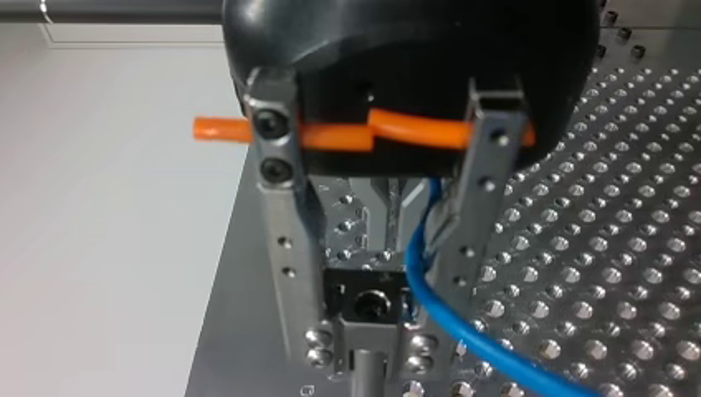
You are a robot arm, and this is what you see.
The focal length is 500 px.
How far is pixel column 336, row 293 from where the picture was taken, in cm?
The depth is 9.2 centimeters.
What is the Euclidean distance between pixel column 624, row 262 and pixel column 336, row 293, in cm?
Approximately 21.5 centimeters.
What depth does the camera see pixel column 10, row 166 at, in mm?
Estimated at 323 millimeters.
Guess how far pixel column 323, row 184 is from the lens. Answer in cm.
It's roughly 29.0 centimeters from the lens.
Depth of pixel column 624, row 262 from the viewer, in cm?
25.5 centimeters from the camera.
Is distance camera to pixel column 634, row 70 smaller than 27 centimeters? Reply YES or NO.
NO
